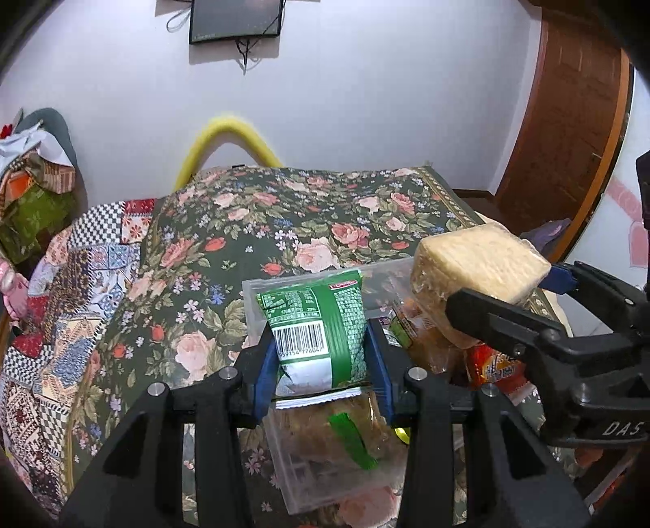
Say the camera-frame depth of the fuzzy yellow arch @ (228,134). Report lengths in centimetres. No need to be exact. 102 centimetres
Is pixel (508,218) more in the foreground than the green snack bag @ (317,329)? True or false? false
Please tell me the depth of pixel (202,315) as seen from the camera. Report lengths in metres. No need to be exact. 0.23 metres
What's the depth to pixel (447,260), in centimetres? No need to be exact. 10 centimetres
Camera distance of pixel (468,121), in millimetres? 1334 millimetres
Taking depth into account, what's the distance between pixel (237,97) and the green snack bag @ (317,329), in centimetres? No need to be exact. 121 centimetres
